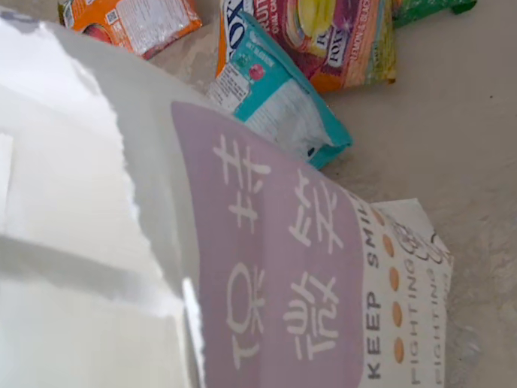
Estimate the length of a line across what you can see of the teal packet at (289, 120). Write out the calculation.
Actual size ≈ 11.3 cm
Edges: (230, 56), (328, 162)
Size in pixels = √((328 − 230)² + (162 − 56)²) = 144 px
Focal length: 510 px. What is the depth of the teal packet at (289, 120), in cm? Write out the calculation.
Depth = focal length × actual size / size in pixels = 510 × 11.3 / 144 = 40.0 cm
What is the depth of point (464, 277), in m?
0.329
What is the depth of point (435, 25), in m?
0.391
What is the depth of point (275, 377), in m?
0.113
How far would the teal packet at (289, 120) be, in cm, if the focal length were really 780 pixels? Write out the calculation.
Depth = focal length × actual size / size in pixels = 780 × 11.3 / 144 = 61.2 cm
